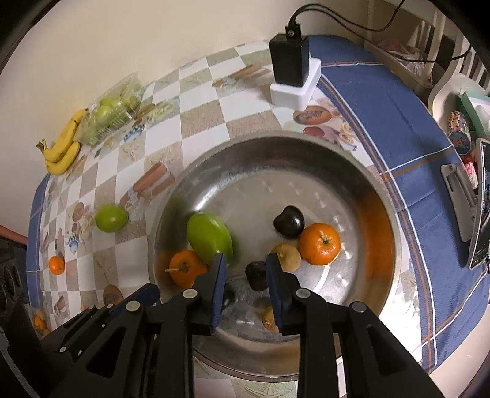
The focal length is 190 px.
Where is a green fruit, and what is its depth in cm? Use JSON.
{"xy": [208, 235], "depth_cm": 15.8}
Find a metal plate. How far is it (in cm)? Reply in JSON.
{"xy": [247, 178], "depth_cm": 19.8}
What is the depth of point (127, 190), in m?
0.240
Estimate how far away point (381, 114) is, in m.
0.187
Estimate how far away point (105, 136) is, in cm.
31.2
